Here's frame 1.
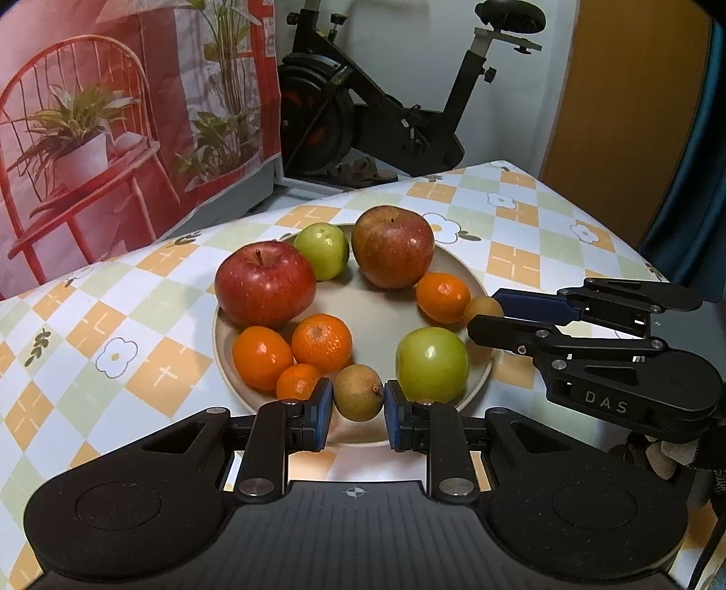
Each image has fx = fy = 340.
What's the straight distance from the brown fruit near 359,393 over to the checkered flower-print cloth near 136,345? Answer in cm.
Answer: I'd say 20.1 centimeters.
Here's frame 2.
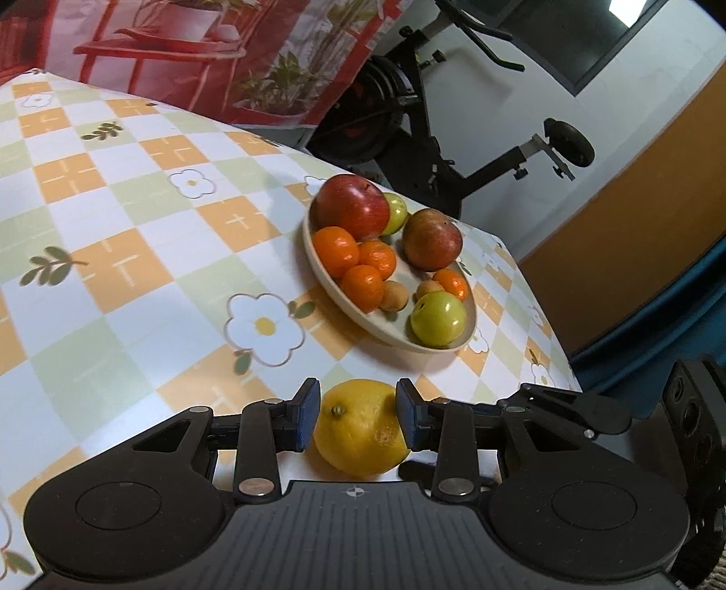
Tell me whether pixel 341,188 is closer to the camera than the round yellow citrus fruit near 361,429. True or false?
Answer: false
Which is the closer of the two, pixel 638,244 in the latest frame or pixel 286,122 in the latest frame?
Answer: Pixel 638,244 in the latest frame, by the look of it.
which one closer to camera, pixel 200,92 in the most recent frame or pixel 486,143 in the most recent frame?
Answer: Pixel 200,92 in the most recent frame, it seems.
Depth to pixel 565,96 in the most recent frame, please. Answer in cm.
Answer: I'd estimate 97.4 centimeters.
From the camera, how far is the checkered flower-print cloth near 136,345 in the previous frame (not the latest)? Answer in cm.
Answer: It's 23.5 centimeters away.
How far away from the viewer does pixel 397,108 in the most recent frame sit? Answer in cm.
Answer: 108.4 centimeters from the camera.
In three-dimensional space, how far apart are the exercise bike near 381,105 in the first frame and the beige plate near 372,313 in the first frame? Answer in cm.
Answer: 92.0 centimeters
